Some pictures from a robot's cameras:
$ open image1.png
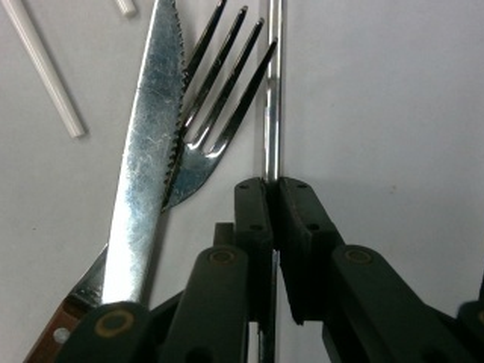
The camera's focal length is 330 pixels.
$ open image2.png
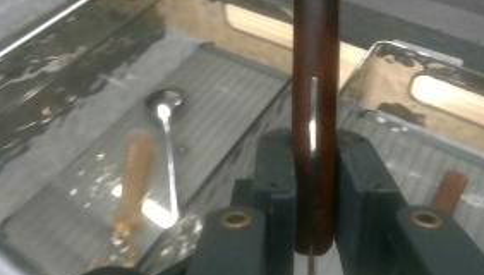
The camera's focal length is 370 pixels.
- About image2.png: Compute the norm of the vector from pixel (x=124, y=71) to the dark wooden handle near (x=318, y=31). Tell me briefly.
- Approximately 28 cm.
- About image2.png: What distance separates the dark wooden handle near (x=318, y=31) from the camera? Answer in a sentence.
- That's 9 cm.
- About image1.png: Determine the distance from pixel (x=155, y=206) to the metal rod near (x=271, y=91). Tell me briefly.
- Straight line: 5 cm.
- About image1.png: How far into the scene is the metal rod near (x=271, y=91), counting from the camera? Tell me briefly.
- 10 cm or so.
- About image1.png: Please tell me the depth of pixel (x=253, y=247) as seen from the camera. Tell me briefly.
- Around 7 cm.
